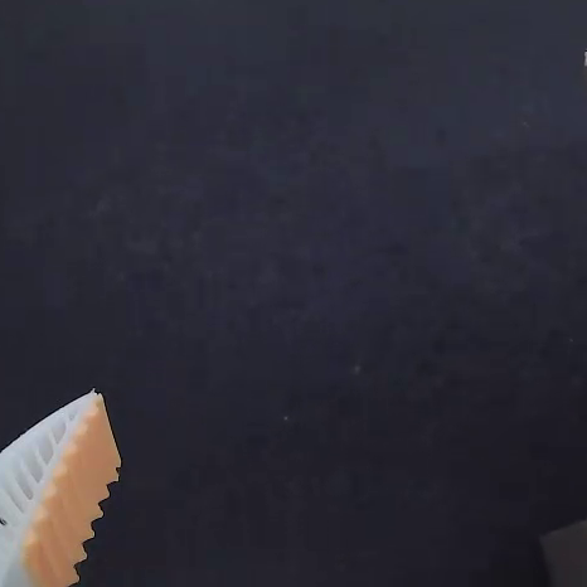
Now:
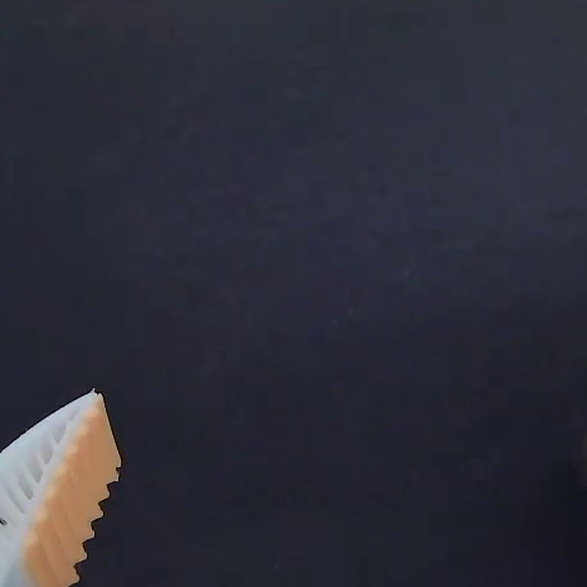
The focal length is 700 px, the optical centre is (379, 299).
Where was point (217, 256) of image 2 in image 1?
[145, 343]
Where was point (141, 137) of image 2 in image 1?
[70, 197]
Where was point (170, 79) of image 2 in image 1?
[104, 129]
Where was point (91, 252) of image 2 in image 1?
[14, 330]
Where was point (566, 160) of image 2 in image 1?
[549, 232]
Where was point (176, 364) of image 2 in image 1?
hidden
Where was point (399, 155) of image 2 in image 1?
[354, 226]
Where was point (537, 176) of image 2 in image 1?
[514, 252]
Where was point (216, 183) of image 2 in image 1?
[146, 255]
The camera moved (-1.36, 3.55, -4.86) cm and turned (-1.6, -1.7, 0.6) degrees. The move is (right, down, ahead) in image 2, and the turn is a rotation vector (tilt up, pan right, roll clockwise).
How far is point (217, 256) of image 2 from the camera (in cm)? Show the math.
Same point in image 1: (145, 343)
Lens distortion: too large to triangulate
Depth by eye ≈ 35.7 cm
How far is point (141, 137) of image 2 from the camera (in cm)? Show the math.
Same point in image 1: (70, 197)
Lens distortion: too large to triangulate
Depth by eye ≈ 39.1 cm
